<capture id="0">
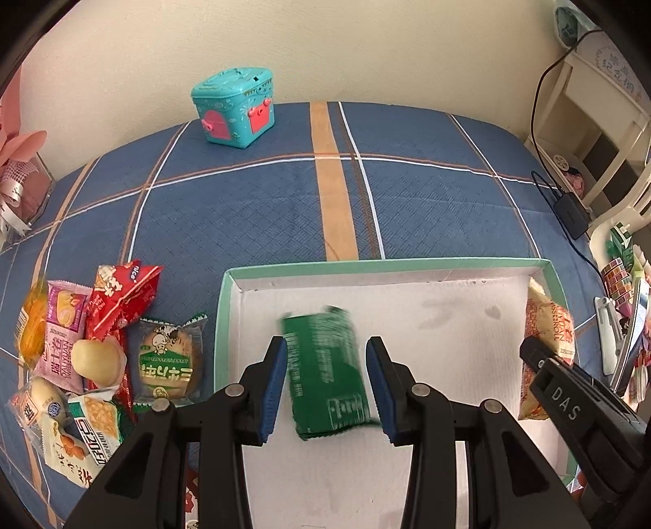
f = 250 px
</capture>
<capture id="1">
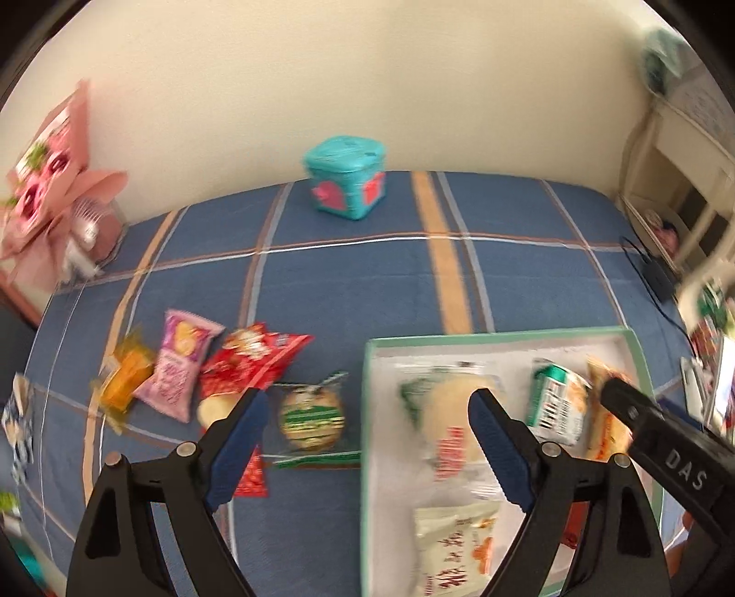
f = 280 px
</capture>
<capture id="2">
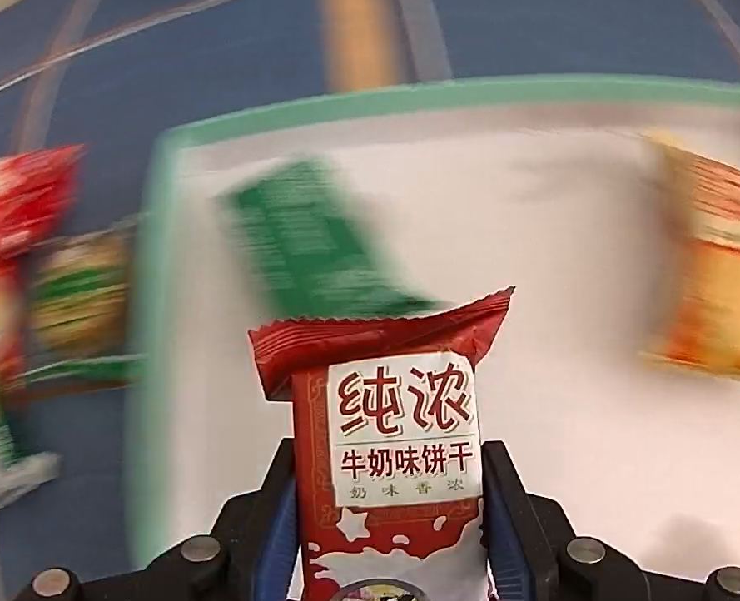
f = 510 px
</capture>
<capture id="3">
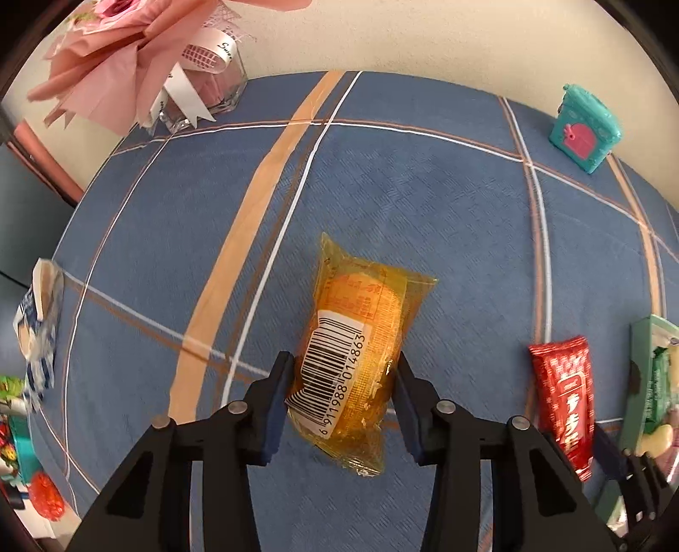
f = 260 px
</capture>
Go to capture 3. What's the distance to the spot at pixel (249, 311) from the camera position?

Approx. 0.162 m.

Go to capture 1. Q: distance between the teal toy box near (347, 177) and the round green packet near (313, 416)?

Approx. 0.246 m.

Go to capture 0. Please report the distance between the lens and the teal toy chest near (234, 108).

Approx. 0.207 m.

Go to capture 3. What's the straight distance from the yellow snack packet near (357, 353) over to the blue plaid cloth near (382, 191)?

Approx. 0.131 m.

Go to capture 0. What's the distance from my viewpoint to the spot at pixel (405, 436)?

Approx. 0.062 m.

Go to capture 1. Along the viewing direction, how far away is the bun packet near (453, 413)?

Approx. 0.144 m.

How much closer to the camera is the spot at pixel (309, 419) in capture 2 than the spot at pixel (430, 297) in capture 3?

0.053 m.

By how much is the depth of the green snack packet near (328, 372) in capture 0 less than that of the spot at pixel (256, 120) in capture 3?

0.109 m.

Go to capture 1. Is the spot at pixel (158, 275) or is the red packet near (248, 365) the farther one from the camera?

The spot at pixel (158, 275).

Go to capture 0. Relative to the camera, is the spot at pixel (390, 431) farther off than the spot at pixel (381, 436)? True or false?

False.

